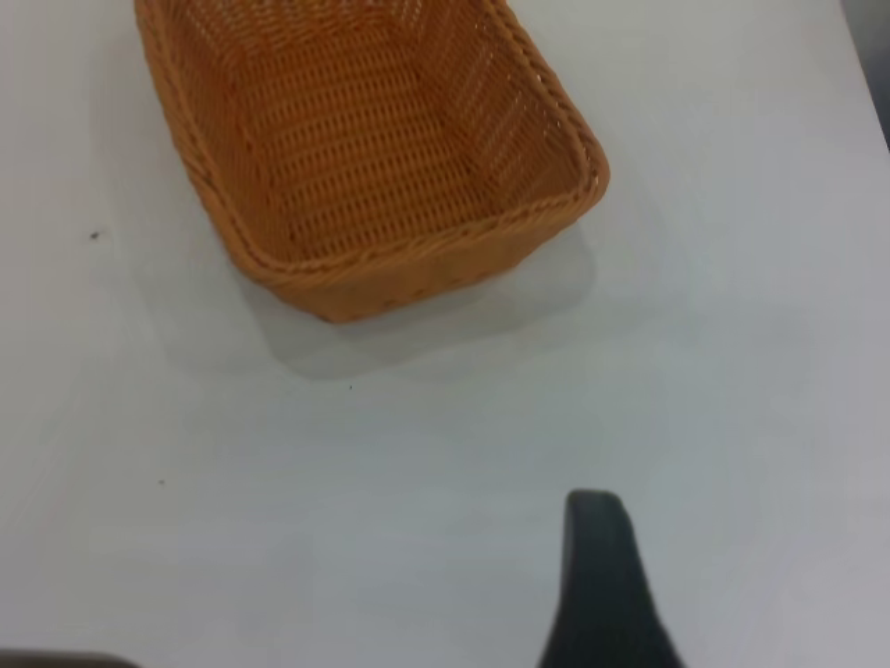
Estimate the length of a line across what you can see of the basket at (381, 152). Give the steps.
True size ≈ 20.6 cm
Opposite edges: (189, 177), (547, 67)
Size in pixels = √((547 − 189)² + (177 − 67)²) = 375 px
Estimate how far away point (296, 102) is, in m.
0.559
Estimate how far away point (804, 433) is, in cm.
45.8
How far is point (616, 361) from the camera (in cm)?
47.8
